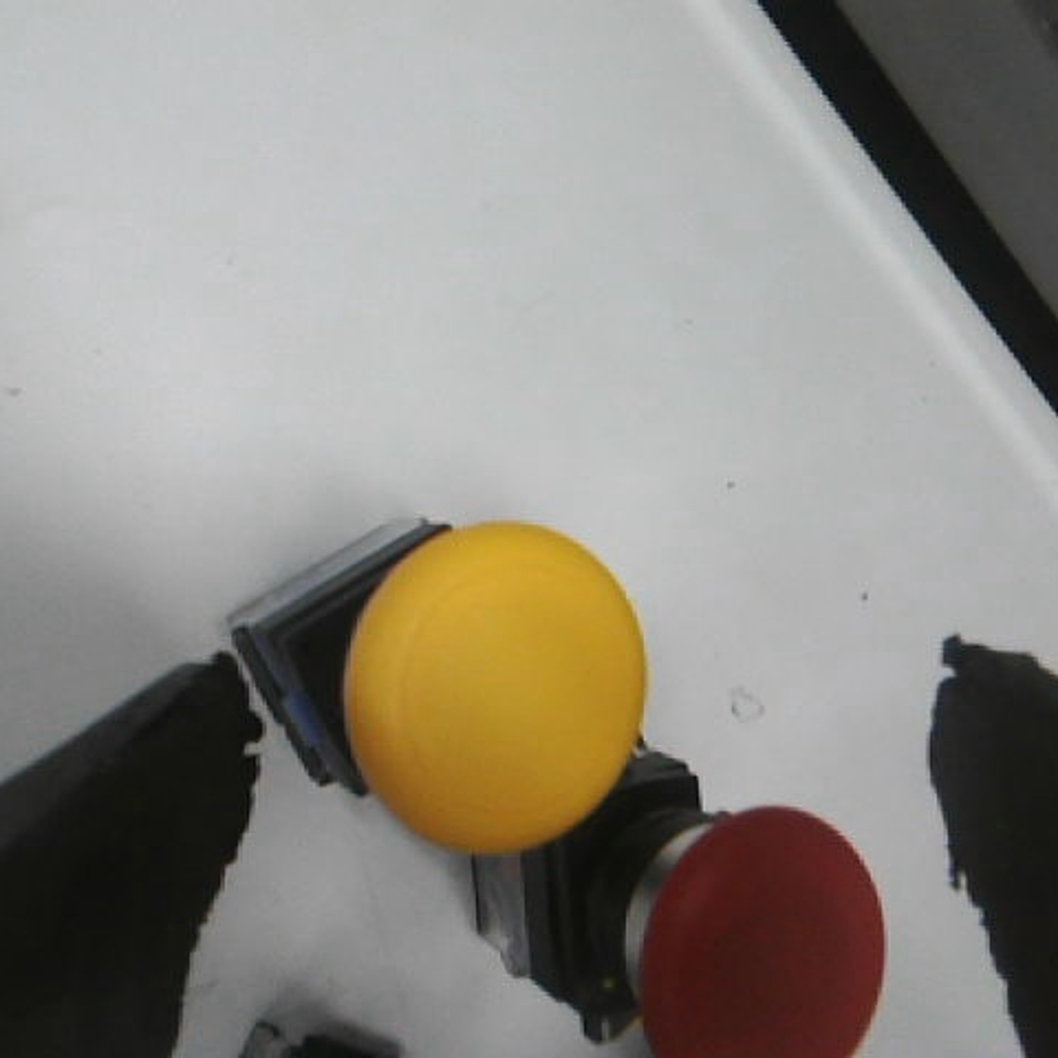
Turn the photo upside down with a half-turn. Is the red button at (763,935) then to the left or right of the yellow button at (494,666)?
left

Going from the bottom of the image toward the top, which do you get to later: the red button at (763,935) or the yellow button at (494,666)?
the yellow button

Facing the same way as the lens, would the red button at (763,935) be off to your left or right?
right

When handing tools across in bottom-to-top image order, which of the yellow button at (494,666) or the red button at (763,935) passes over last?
the yellow button

